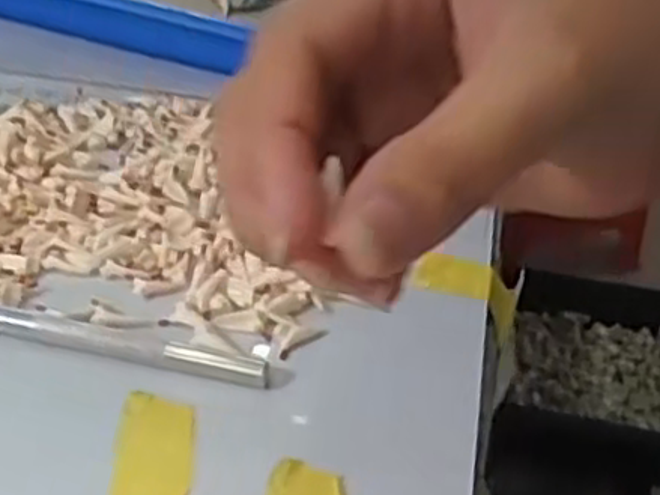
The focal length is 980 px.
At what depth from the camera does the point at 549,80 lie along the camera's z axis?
19.0 cm

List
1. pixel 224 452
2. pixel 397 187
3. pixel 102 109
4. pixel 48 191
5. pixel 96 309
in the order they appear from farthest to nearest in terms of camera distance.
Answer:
1. pixel 102 109
2. pixel 48 191
3. pixel 96 309
4. pixel 224 452
5. pixel 397 187

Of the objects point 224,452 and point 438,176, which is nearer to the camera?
point 438,176

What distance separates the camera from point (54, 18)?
1.494 ft

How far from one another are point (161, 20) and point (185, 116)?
54 millimetres

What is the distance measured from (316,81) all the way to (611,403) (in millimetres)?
1147

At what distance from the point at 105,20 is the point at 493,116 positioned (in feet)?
0.960

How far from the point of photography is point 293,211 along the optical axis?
182 mm

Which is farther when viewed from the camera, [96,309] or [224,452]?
[96,309]

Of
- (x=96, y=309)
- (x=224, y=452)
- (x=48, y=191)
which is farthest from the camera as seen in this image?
(x=48, y=191)

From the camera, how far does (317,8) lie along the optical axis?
19.4 cm

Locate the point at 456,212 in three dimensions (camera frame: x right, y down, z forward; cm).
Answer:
(2.4, -0.6, 19.1)

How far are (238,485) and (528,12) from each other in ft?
0.428

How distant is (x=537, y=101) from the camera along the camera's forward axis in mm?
190

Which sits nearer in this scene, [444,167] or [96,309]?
[444,167]

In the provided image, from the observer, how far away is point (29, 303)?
0.297 metres

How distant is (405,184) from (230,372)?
0.108 meters

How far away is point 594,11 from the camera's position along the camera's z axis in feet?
0.636

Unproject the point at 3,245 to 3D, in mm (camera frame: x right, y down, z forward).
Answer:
(-106, -1, 315)

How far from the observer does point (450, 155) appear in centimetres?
18.8

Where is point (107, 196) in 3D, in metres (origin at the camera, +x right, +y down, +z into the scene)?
(-0.078, -0.018, 0.342)

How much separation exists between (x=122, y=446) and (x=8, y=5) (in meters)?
0.286

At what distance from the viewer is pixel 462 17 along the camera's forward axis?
0.203 m
